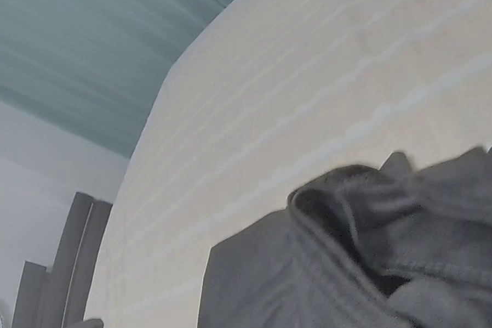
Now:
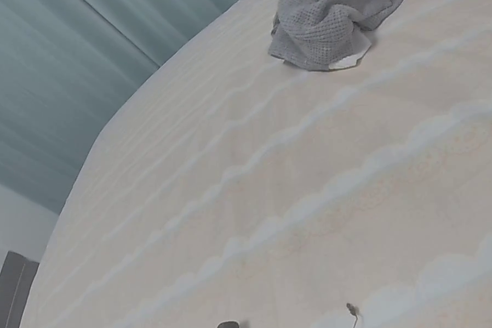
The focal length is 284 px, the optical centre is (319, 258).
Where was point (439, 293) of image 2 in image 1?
out of view
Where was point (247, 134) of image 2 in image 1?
[375, 34]
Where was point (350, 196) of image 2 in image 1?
[490, 68]
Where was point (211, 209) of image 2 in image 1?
[351, 89]
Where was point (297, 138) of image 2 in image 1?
[431, 33]
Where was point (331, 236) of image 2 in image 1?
[479, 93]
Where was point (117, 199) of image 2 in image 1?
[221, 108]
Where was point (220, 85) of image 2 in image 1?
[326, 3]
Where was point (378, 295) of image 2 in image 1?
out of view
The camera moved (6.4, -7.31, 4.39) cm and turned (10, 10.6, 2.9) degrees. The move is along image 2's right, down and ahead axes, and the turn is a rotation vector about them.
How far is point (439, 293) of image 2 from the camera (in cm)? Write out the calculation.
Same point in image 1: out of view, so can't triangulate
Estimated depth ≈ 11.3 cm
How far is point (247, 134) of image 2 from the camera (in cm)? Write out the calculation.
Same point in image 1: (375, 34)
Lens distortion: too large to triangulate
Estimated depth ≈ 24.3 cm
